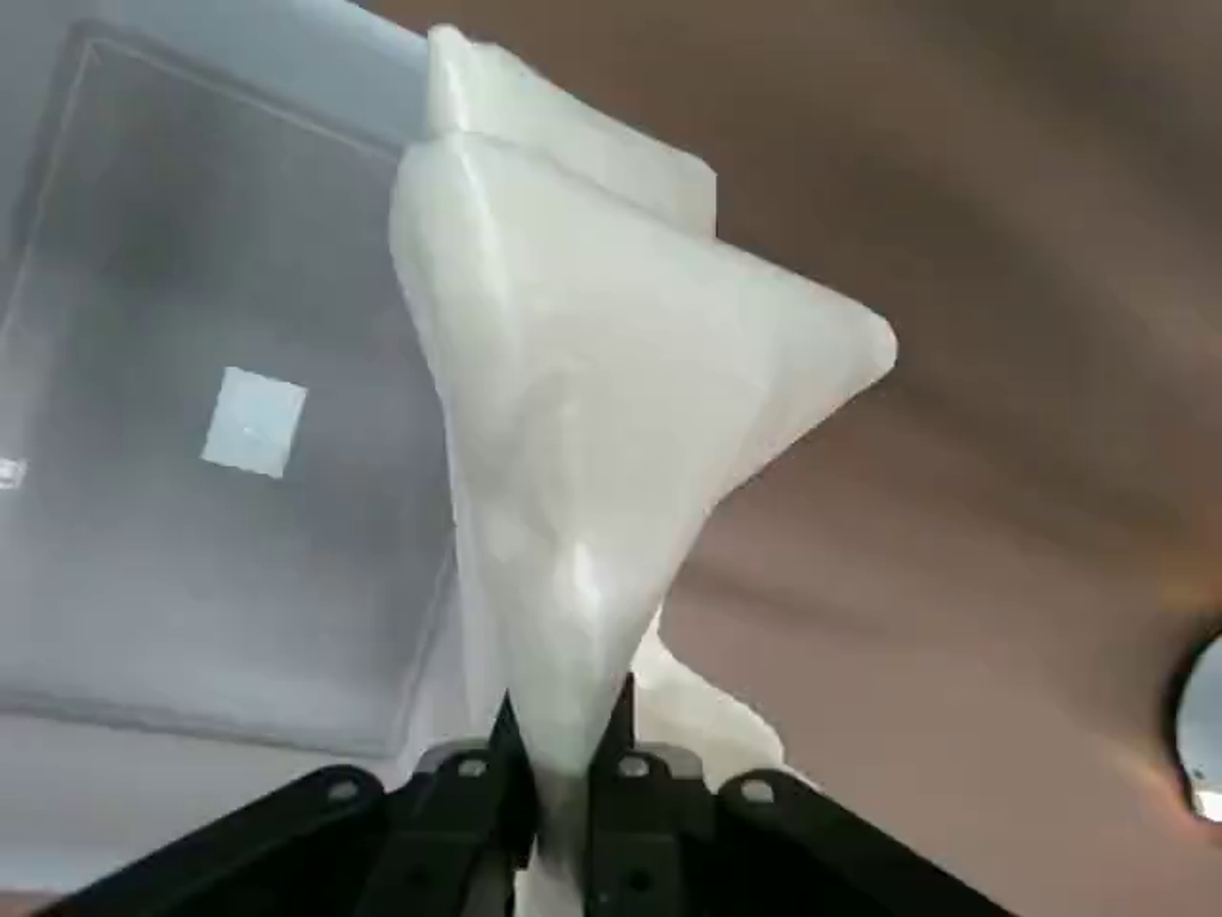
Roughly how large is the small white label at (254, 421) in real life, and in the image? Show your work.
Actual size ≈ 4.5 cm
Endpoints: (241, 469), (267, 377)
Size in pixels = √((267 - 241)² + (469 - 377)²) = 96 px
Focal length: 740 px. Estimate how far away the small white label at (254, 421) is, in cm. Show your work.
Depth = focal length × actual size / size in pixels = 740 × 4.5 / 96 = 34.7 cm
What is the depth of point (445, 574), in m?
0.384
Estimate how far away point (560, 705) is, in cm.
12.4
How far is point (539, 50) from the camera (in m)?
0.368
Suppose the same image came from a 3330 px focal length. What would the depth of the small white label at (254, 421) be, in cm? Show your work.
Depth = focal length × actual size / size in pixels = 3330 × 4.5 / 96 = 156.1 cm
